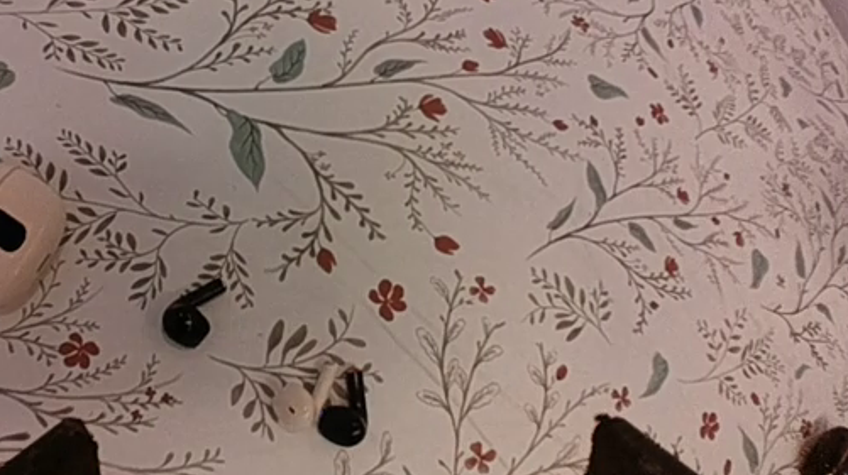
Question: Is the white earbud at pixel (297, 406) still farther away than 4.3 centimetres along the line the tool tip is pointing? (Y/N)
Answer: Y

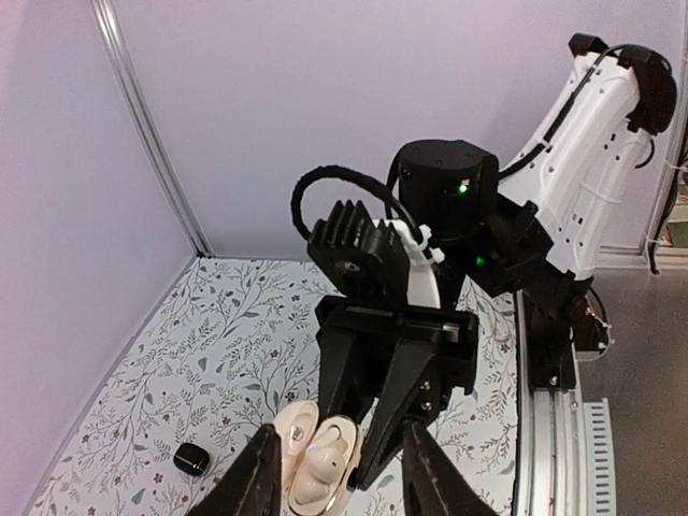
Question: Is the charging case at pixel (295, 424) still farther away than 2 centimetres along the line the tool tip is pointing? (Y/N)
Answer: Y

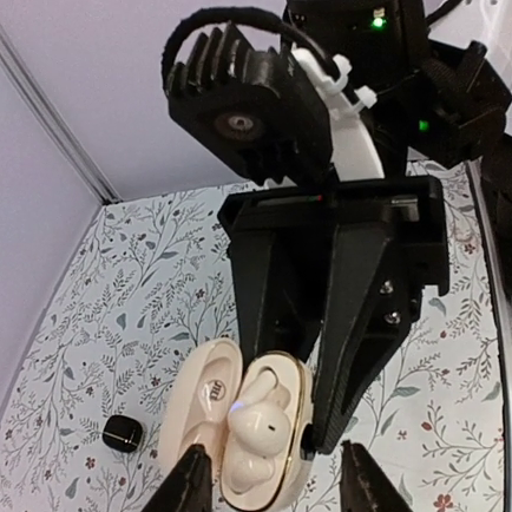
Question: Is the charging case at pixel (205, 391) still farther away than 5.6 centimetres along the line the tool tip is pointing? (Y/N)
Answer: N

